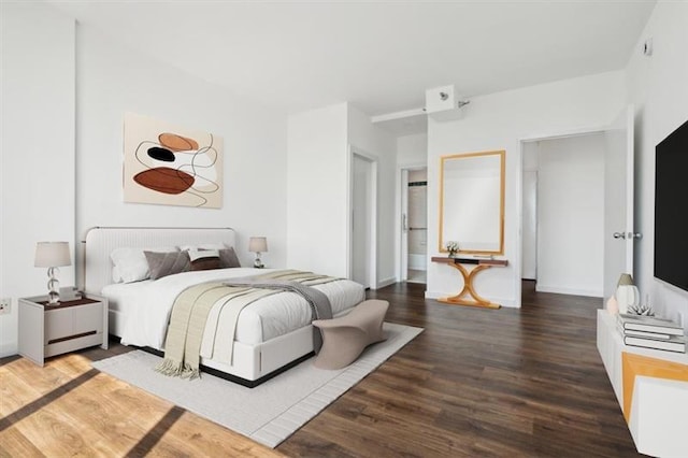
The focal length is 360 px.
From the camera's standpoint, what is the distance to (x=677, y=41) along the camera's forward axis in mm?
2414

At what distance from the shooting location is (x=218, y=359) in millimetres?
2395

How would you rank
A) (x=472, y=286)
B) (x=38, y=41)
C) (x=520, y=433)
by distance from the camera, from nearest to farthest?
(x=520, y=433), (x=38, y=41), (x=472, y=286)

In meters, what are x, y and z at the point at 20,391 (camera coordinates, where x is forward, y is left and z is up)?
(2.23, 2.00, -1.01)

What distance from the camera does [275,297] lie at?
8.64 feet

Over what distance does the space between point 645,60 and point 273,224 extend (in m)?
4.68

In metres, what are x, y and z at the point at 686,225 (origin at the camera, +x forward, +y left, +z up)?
(1.94, -1.84, 0.02)

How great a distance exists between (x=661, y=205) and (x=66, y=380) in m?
4.12

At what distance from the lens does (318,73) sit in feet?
14.1

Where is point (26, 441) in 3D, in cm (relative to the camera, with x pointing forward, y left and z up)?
(172, 151, -101)

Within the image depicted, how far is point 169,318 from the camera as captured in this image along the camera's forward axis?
2.73m

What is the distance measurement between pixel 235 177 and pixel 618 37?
4513mm

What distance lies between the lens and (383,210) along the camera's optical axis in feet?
20.9

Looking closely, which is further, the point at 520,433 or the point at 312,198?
the point at 312,198

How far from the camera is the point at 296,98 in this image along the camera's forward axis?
5133mm

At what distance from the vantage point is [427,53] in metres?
3.77

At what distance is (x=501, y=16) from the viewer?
3.12 m

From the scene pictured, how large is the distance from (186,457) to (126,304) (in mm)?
1954

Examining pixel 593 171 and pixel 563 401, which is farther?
pixel 593 171

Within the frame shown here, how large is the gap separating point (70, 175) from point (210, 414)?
2.57m

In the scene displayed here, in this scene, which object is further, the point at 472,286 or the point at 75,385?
the point at 472,286

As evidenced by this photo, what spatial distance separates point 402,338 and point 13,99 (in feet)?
12.4

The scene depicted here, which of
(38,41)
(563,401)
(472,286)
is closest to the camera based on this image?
(563,401)
